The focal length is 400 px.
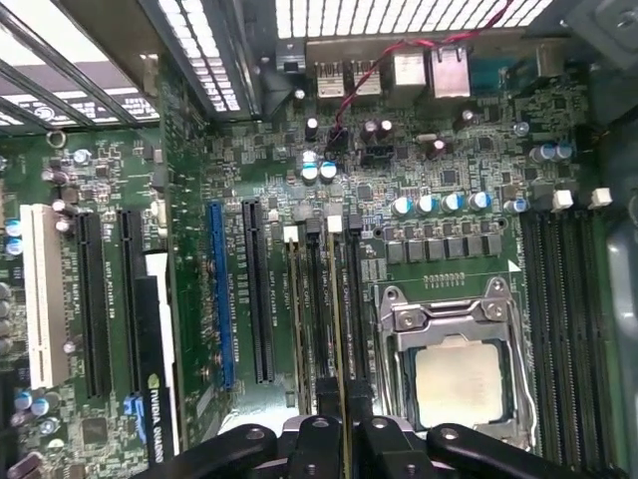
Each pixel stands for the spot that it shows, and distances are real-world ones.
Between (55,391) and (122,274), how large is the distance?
0.217ft

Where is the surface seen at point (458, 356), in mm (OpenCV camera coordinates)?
(70, 56, 197)

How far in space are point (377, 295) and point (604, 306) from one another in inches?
4.85

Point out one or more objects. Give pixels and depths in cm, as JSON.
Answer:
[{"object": "socket", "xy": [459, 369], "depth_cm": 19.7}]

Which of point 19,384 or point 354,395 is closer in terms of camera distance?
point 354,395

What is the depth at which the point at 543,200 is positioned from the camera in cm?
19.6

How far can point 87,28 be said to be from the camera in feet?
0.380

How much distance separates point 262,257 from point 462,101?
0.122 meters

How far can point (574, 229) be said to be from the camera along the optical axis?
206 mm

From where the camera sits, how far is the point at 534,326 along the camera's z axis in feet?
0.672

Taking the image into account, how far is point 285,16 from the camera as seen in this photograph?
15.2 cm

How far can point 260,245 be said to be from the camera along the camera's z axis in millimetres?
199

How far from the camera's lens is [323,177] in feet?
0.650

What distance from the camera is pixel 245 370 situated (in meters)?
0.199

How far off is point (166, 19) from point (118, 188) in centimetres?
10.8

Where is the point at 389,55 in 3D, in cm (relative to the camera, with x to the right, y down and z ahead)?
(3.3, -8.8, 18.2)

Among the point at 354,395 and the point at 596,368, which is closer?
the point at 354,395
